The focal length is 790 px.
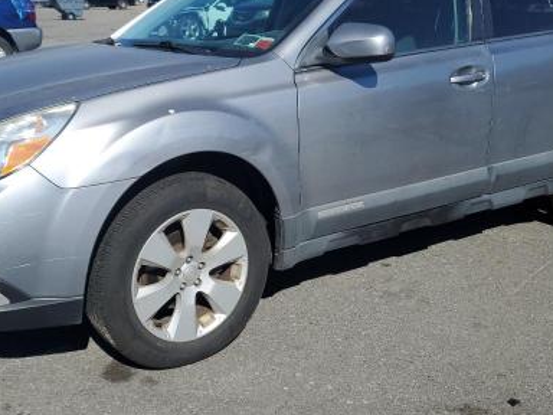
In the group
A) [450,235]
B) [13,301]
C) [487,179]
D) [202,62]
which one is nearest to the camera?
[13,301]

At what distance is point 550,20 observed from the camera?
4.54 metres

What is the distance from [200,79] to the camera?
10.8ft

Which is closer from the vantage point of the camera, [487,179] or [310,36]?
[310,36]

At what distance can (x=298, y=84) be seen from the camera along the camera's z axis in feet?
11.4

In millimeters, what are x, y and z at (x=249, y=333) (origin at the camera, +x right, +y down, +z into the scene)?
(-124, 577, 3662)

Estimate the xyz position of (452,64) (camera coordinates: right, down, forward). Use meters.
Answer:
(0.90, -0.73, 4.00)

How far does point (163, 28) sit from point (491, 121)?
185 centimetres

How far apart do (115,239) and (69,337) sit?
0.83m

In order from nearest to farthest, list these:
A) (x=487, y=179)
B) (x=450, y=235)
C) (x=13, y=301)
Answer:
(x=13, y=301) → (x=487, y=179) → (x=450, y=235)

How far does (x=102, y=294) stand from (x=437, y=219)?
1872 millimetres

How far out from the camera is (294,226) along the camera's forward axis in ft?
11.7

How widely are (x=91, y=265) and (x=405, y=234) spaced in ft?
8.31

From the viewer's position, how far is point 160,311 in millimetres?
3307

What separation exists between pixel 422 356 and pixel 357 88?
123 cm

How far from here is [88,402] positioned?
307cm

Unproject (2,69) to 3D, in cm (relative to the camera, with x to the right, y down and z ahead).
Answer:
(-132, -66, 369)

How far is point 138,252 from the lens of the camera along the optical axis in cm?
309

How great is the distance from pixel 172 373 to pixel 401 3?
2.10 m

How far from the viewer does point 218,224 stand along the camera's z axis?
332 cm

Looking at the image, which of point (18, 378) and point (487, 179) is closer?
point (18, 378)

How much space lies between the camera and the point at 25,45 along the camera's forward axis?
12463 millimetres

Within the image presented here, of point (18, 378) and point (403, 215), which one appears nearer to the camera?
point (18, 378)
